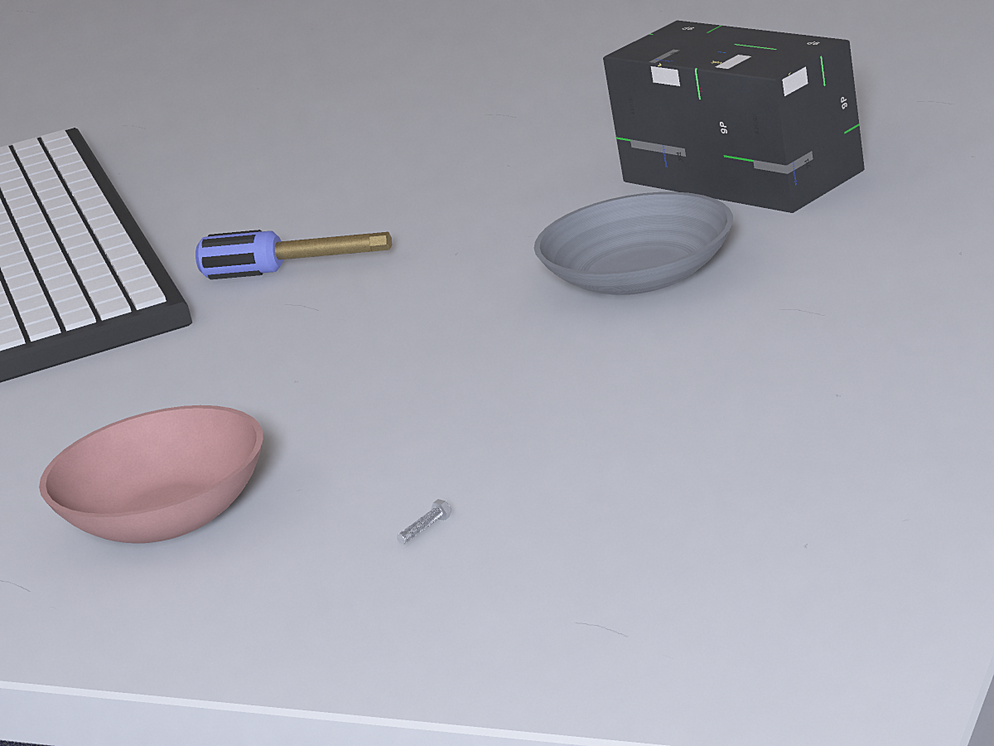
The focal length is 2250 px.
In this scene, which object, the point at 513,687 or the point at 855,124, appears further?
the point at 855,124

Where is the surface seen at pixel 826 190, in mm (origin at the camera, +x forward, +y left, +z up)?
(1192, -174, 97)

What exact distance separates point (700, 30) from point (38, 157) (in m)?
0.453

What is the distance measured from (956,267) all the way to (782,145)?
127 mm

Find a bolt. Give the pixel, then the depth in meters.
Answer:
[426,520], 0.939 meters

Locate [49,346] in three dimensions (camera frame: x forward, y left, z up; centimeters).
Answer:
(116.5, 23.2, 1.3)

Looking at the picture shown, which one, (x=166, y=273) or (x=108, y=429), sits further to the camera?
(x=166, y=273)

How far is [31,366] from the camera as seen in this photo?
3.824 feet

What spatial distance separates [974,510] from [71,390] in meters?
0.481

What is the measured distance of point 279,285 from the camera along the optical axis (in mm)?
1216

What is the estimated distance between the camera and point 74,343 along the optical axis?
116.9cm

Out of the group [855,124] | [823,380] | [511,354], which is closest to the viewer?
[823,380]

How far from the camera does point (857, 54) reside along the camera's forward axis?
1385mm

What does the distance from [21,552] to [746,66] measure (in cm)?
45.2

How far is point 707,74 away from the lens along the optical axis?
1.178 metres

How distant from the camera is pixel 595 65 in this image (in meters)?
1.457

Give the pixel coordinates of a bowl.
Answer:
[634, 241]

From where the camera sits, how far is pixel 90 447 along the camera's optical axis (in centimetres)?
101.6

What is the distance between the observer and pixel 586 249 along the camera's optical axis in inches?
45.75
